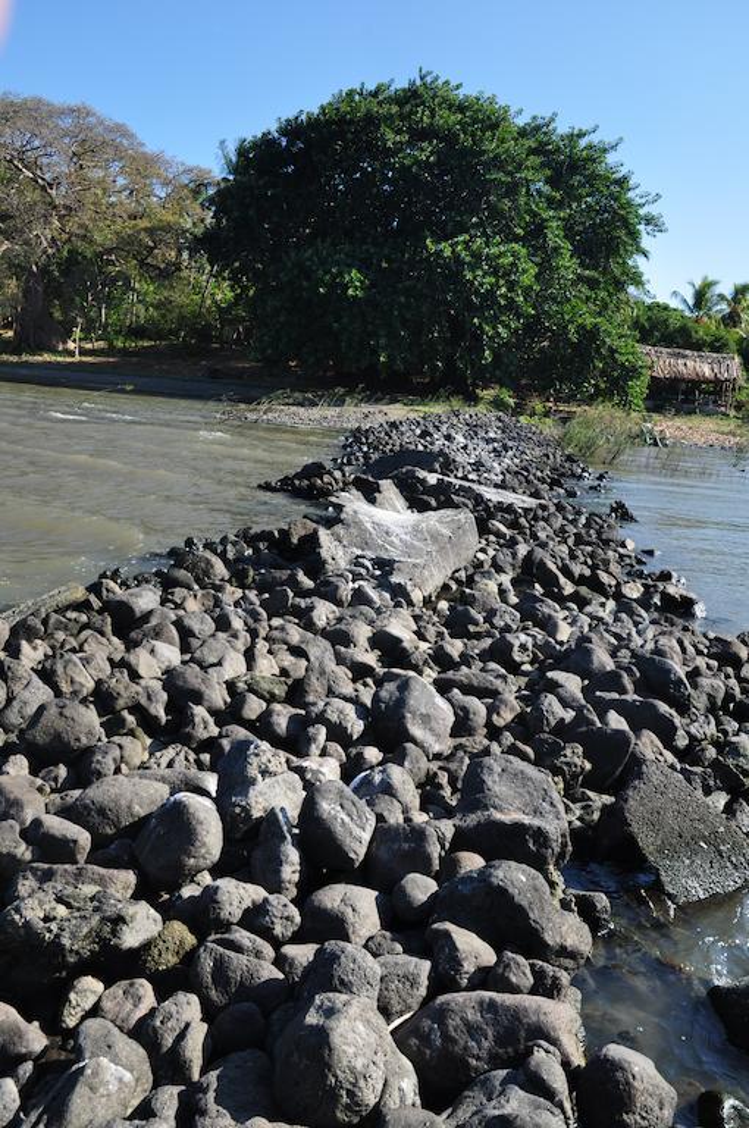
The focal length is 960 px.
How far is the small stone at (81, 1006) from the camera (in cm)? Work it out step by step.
Edges: (98, 978), (60, 1029)
Real size ≈ 17.1 cm
Apparent size = √((98 - 60)² + (1029 - 978)²) = 64 px
Distance from the camera = focal length · real size / apparent size = 960 · 17.1 / 64 = 256.5 cm
